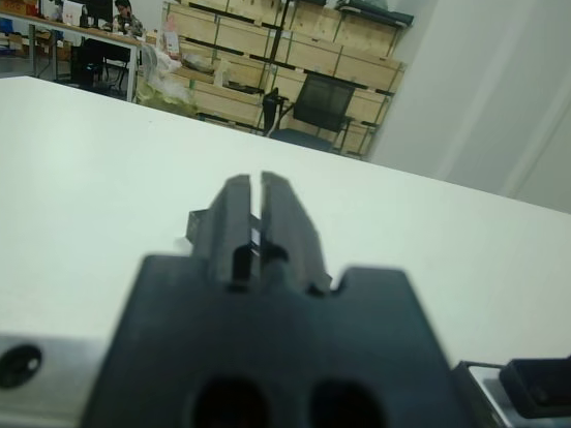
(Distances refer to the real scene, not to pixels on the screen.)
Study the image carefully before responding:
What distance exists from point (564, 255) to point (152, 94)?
2407 millimetres

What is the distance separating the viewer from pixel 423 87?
257.3 cm

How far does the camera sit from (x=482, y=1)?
228.0 centimetres

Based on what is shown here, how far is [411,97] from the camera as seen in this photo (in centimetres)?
261.3

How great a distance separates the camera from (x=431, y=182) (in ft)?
2.287

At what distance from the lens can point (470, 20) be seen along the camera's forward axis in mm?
2340

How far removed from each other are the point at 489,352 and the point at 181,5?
3.234 m

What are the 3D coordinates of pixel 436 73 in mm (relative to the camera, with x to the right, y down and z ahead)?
(1189, -1116, 2521)

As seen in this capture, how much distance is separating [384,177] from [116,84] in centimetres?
378.9

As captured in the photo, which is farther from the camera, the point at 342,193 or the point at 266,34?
the point at 266,34

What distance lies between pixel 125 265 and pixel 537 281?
1.449ft

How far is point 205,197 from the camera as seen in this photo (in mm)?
331

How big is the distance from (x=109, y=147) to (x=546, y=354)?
495 mm

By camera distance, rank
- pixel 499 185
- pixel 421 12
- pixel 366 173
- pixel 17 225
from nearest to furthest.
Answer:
pixel 17 225 < pixel 366 173 < pixel 421 12 < pixel 499 185

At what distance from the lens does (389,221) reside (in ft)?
1.378

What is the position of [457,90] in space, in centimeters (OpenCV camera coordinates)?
(137.6, -99.6, 257.0)

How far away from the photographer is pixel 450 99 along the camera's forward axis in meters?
2.604

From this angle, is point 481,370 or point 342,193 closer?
point 481,370

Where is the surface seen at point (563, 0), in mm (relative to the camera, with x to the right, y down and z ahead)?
(2015, -1548, 2254)

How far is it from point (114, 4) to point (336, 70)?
2.681 meters

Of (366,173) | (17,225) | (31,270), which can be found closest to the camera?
(31,270)

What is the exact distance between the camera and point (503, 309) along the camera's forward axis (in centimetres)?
30.5
